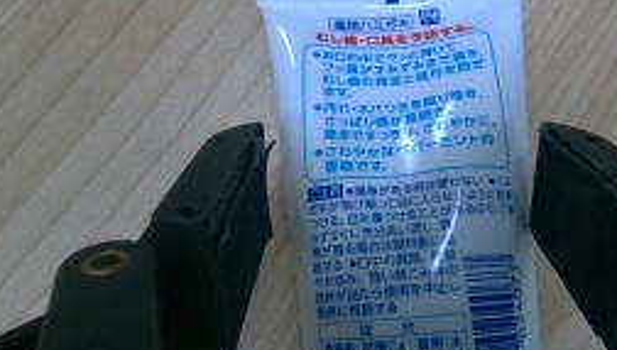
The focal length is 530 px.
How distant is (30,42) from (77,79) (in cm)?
1.5

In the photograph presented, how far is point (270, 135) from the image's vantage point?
128 millimetres

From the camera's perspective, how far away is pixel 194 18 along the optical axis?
0.130 m

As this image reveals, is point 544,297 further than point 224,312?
Yes

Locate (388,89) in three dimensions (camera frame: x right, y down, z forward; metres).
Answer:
(0.017, -0.019, 0.114)

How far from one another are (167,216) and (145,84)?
2.72 inches

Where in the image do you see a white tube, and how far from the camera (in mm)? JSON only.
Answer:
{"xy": [400, 130], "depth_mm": 112}

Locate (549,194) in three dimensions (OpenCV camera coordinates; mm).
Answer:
(42, 3, 90)

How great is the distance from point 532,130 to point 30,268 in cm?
12.2

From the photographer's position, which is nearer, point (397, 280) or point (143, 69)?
point (397, 280)

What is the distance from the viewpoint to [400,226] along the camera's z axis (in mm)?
110

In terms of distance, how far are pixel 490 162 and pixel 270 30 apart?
0.191 feet

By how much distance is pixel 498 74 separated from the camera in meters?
0.114

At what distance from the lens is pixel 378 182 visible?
0.367ft

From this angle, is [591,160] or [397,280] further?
[397,280]

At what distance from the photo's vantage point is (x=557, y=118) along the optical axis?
122 millimetres

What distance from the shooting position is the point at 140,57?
131 mm

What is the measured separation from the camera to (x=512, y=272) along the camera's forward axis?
0.106 metres
